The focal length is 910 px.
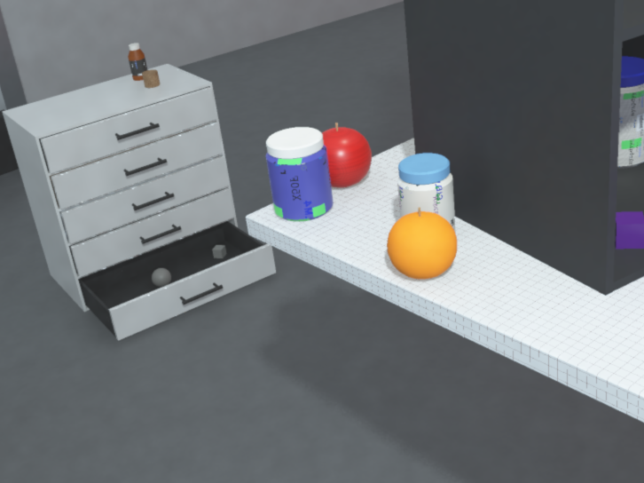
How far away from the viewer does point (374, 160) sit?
127.6 centimetres

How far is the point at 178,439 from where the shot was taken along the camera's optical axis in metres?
2.071

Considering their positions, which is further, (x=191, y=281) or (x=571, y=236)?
(x=191, y=281)

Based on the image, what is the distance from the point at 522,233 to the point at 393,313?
144.7 centimetres

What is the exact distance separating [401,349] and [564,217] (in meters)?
1.388

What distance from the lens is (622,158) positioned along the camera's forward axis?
112.2 centimetres

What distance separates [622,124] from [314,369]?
1.289 m

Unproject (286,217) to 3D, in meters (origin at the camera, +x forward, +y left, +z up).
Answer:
(1.131, 0.045, 0.030)

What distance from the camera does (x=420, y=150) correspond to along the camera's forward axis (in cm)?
111.3

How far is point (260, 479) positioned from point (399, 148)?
3.018 ft

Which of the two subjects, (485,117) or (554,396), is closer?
(485,117)

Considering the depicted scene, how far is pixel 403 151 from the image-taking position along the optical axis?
1292 millimetres

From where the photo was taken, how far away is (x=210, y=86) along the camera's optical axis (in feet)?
8.567

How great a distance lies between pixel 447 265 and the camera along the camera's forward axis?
0.954 m

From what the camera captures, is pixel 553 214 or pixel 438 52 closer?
pixel 553 214

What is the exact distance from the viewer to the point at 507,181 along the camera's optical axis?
983 mm

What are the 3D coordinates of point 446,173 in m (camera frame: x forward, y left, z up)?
(0.996, -0.136, 0.074)
